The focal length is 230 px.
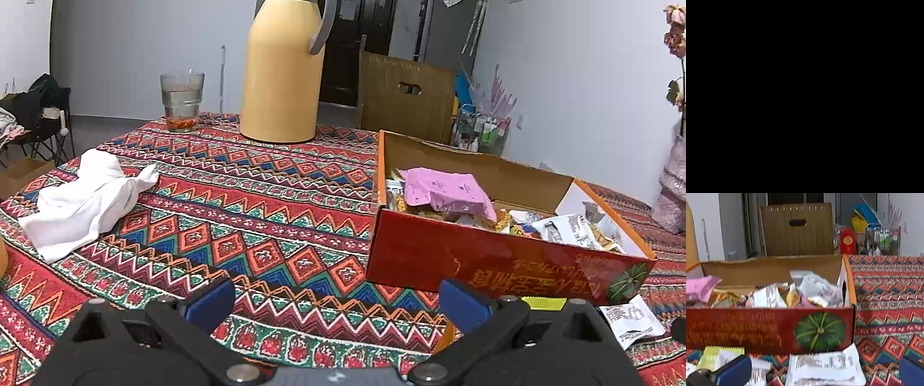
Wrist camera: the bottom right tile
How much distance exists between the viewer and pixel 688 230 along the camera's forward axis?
590 millimetres

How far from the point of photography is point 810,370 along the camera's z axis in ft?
0.732

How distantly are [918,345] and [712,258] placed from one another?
2.921 m

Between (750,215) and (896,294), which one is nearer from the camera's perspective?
(896,294)

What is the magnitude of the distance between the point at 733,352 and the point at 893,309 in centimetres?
26.4

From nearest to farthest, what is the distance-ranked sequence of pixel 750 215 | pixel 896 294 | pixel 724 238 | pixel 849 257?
pixel 896 294 < pixel 849 257 < pixel 724 238 < pixel 750 215

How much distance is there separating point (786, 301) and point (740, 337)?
0.240ft

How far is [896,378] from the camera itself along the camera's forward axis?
219 mm

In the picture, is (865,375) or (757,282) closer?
(865,375)

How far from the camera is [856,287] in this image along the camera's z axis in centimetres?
45.9

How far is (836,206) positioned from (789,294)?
2.907m

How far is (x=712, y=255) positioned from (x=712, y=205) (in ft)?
2.146

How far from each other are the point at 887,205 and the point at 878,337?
2342 mm

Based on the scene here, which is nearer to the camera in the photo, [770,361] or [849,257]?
[770,361]

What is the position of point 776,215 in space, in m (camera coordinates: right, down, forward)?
(-0.154, -0.394, 1.161)

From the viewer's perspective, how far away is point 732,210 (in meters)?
2.952

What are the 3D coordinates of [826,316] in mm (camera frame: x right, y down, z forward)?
(22, 29, 239)

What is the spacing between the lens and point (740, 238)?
3.282 metres

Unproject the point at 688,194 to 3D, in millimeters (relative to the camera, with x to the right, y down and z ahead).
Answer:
(-1517, -1239, 2471)

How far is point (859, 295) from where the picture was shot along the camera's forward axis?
423 mm

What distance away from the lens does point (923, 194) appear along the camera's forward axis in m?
1.308

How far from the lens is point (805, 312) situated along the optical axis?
239mm

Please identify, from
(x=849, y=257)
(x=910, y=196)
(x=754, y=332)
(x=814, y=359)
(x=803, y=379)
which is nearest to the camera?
(x=803, y=379)
